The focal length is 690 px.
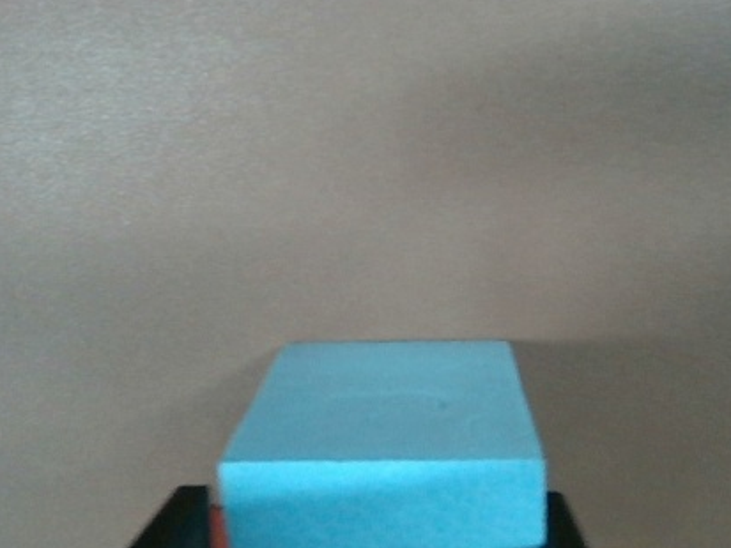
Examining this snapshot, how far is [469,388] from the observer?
15.1 cm

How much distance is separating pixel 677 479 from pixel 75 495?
171 mm

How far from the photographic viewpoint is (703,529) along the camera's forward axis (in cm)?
18.6

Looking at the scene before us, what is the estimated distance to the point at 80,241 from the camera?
0.183 m

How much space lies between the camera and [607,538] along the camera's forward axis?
19.0cm

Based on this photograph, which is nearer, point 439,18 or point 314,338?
point 439,18

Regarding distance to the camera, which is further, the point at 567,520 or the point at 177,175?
the point at 177,175

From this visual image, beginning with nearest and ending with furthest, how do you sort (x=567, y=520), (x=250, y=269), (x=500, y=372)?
1. (x=567, y=520)
2. (x=500, y=372)
3. (x=250, y=269)

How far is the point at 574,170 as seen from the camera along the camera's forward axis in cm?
16.5

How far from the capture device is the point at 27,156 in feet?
0.585

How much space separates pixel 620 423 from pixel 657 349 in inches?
0.90

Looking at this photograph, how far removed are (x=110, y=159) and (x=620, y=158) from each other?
0.126 meters

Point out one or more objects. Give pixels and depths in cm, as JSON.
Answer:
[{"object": "light blue cube", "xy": [381, 508], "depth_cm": 12.3}]

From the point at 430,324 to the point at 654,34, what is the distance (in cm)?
8.8

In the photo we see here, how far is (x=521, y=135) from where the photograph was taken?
0.164m

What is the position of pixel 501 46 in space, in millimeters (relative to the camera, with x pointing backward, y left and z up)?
(-159, -32, 53)

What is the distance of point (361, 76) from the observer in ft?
0.540

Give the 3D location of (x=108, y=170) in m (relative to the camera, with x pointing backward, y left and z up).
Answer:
(-0.177, 0.064, 0.026)
